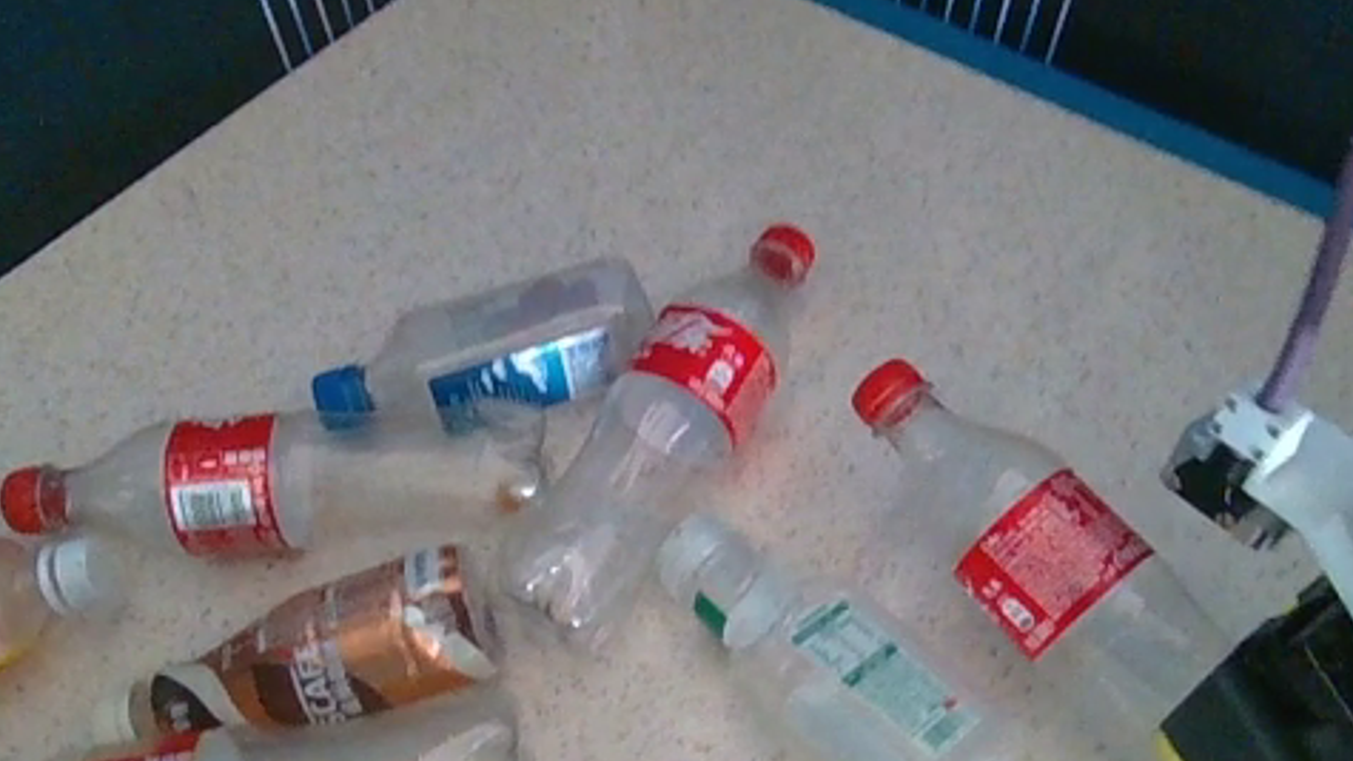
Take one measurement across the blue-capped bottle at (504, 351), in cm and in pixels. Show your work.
True span ≈ 16.2 cm
Endpoints: (314, 403), (650, 313)
Span in pixels = √((650 − 314)² + (403 − 313)²) = 348 px
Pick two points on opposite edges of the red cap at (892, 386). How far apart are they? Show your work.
True span ≈ 2.9 cm
Endpoints: (862, 418), (912, 367)
Span in pixels = √((912 − 862)² + (418 − 367)²) = 71 px
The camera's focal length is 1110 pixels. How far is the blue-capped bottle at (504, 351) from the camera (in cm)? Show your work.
Depth = focal length × true span / span in pixels = 1110 × 16.2 / 348 = 51.7 cm
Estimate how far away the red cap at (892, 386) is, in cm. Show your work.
Depth = focal length × true span / span in pixels = 1110 × 2.9 / 71 = 45.3 cm
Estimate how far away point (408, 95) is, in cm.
68.9
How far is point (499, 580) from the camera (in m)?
0.455
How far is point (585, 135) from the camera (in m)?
0.665
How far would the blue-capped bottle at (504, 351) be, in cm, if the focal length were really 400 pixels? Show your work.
Depth = focal length × true span / span in pixels = 400 × 16.2 / 348 = 18.6 cm
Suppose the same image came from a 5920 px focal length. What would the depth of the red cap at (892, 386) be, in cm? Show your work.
Depth = focal length × true span / span in pixels = 5920 × 2.9 / 71 = 241.8 cm
